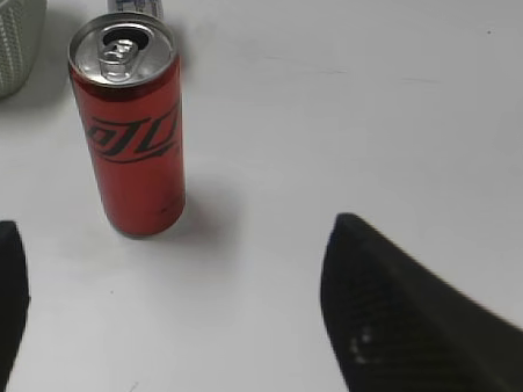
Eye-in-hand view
Q1. How much lateral travel brings the tool tip in line with the can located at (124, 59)?
A1. left by 0.021 metres

Q2. Along the tool's pointing axis, how far past the tip is the can?
A2. 0.159 metres

